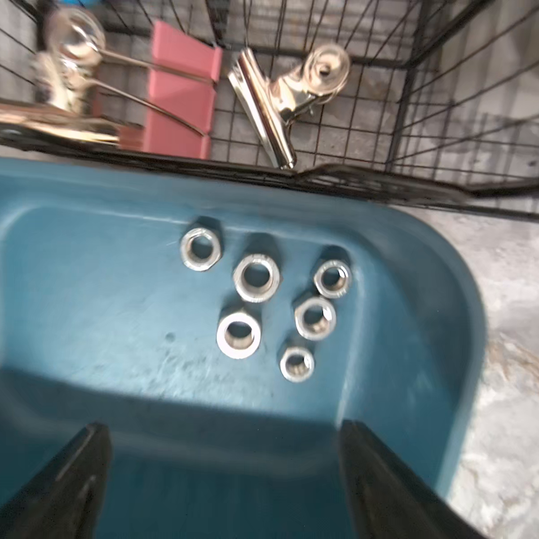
the dark teal storage box at (29, 317) along-axis distance ahead of gripper: 3.6 inches.
the nut at (317, 330) along-axis distance ahead of gripper: 3.0 inches.
fingertip-to-dark teal storage box at (29, 317) lateral offset: Left by 4.9 inches.
the nut at (317, 330) lateral offset from jaws: Right by 1.9 inches.
